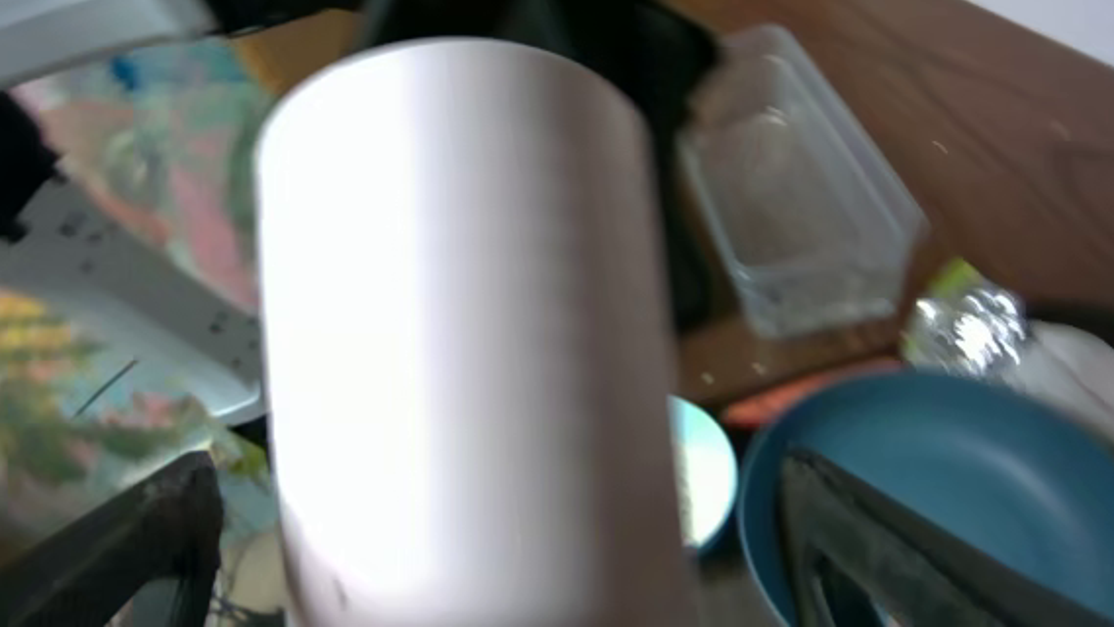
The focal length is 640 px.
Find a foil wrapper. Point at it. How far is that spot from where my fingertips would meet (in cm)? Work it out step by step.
Where the fingertips would meet: at (501, 504), depth ≈ 9.5 cm
Foil wrapper: at (968, 332), depth ≈ 43.0 cm
Ahead = object depth - fingertip depth = 43.0 - 9.5 = 33.5 cm
Right of the fingertips ≈ 31.8 cm
Down from the fingertips ≈ 0.7 cm
Straight-line distance = √(ahead² + right² + down²) = √(33.5² + 31.8² + 0.7²) = 46.2 cm
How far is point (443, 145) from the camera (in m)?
0.088
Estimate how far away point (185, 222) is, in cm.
99.6
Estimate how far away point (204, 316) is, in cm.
42.3
